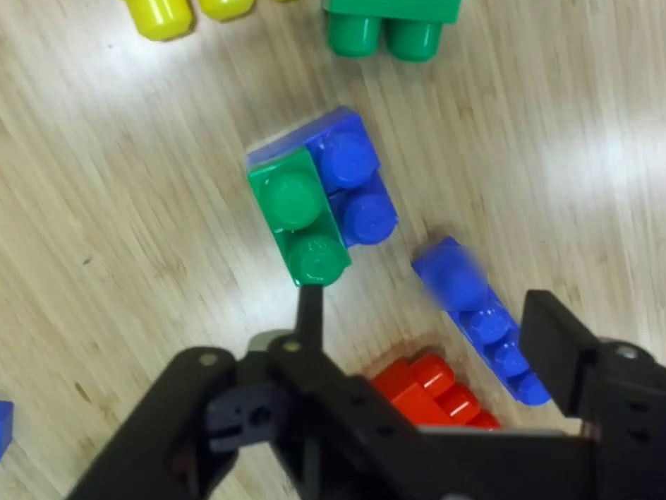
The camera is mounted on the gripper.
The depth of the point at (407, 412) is 33.1 centimetres.
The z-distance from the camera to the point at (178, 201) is 29.6 centimetres.
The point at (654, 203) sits 33.9 centimetres from the camera.
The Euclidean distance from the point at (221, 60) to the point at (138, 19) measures 4.5 centimetres.
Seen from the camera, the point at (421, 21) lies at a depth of 25.3 centimetres.
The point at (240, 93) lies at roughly 28.0 centimetres from the camera.
